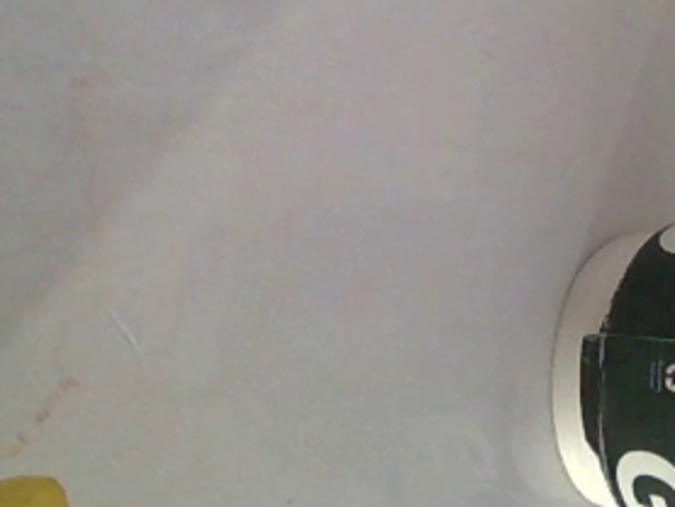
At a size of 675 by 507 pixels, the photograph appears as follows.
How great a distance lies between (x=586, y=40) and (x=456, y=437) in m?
0.087

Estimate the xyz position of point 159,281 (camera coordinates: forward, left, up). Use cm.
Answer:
(12.6, 2.3, -0.3)

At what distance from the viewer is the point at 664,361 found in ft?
0.567

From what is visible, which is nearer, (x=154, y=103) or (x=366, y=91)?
(x=154, y=103)

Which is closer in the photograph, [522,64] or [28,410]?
[28,410]

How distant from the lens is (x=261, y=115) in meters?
0.136

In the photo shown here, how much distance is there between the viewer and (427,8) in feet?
0.525

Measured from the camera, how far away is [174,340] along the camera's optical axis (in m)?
0.128

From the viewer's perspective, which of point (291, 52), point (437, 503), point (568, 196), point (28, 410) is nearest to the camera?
point (28, 410)

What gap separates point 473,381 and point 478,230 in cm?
2.7

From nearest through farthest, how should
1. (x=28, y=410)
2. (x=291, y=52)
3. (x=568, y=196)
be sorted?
(x=28, y=410) < (x=291, y=52) < (x=568, y=196)

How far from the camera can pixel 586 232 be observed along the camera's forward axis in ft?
0.653

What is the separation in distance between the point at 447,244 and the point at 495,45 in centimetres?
3.9

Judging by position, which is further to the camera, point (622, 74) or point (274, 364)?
point (622, 74)

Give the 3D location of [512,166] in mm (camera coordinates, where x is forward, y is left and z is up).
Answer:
(179, -33, 16)

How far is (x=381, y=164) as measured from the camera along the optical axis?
0.154 meters

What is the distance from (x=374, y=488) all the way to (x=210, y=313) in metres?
0.045

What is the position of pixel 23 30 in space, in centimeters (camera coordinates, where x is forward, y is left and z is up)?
(11.1, 3.6, 2.6)

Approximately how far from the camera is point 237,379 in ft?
0.445

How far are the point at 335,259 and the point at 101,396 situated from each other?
42 mm

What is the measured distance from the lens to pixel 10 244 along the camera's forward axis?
11.2 centimetres

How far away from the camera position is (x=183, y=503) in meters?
0.131
